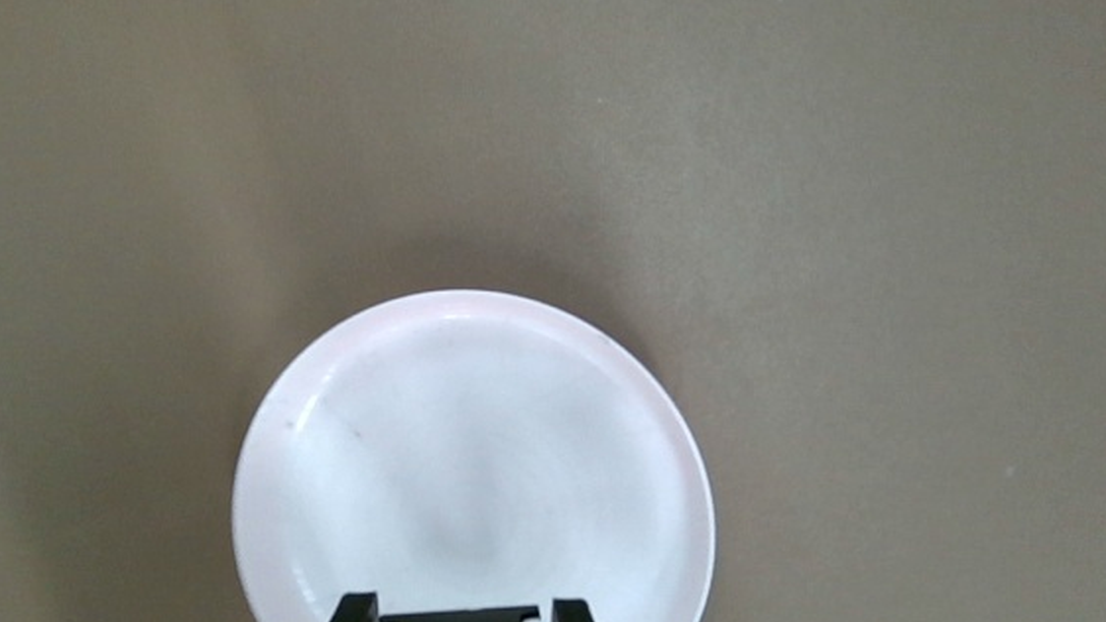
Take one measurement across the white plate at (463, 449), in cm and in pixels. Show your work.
Actual size ≈ 18.1 cm
Edges: (237, 474), (708, 486)
Size in the image = √((708 - 237)² + (486 - 474)²) = 471 px
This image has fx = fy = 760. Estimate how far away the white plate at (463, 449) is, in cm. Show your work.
Depth = focal length · actual size / size in the image = 760 · 18.1 / 471 = 29.2 cm
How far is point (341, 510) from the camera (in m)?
0.307
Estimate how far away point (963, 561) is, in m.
0.286
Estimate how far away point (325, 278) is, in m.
0.302
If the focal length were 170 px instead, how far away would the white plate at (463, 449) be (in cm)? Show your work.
Depth = focal length · actual size / size in the image = 170 · 18.1 / 471 = 6.5 cm
